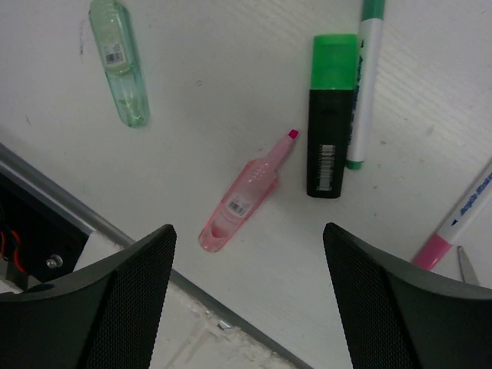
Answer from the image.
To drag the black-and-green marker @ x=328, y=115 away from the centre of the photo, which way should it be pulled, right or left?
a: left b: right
b

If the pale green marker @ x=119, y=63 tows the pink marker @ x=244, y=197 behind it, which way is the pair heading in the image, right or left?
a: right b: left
b

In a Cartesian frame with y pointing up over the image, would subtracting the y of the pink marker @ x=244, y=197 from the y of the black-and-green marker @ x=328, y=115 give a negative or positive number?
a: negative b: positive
b

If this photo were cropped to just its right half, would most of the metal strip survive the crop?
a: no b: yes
a

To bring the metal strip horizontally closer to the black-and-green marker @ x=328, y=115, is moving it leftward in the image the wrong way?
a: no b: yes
b

